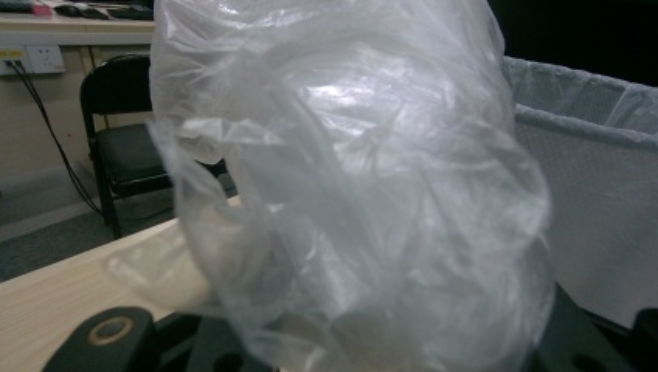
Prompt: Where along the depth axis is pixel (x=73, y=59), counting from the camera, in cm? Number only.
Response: 120.9

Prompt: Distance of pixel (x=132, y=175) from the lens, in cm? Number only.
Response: 99.9

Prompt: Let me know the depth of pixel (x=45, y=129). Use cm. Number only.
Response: 124.2

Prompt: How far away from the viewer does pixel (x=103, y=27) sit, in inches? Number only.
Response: 48.2

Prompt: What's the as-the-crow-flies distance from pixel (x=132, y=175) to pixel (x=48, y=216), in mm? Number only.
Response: 677

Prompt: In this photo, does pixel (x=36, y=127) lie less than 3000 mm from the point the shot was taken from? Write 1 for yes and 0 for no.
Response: 1

